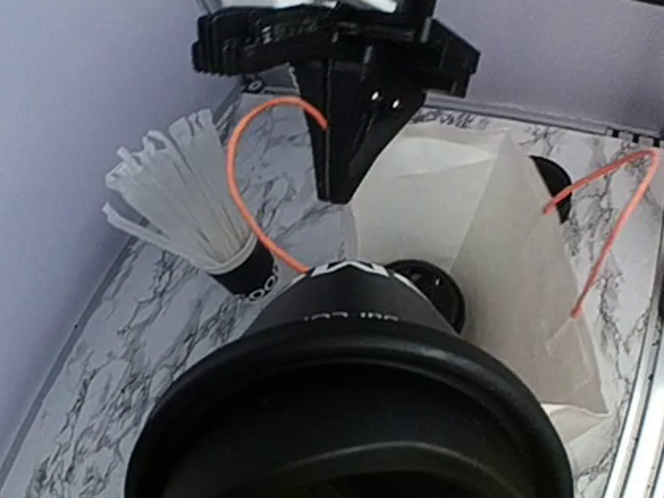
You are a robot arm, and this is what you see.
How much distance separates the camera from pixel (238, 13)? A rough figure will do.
I'd estimate 0.19 m.
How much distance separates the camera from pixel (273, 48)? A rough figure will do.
I'd estimate 0.20 m.
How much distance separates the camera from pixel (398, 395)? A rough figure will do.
I'd estimate 0.08 m.
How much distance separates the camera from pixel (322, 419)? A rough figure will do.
I'd estimate 0.07 m.
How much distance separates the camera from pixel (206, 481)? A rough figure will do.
I'd estimate 0.07 m.
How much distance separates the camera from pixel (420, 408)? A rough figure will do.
I'd estimate 0.07 m.
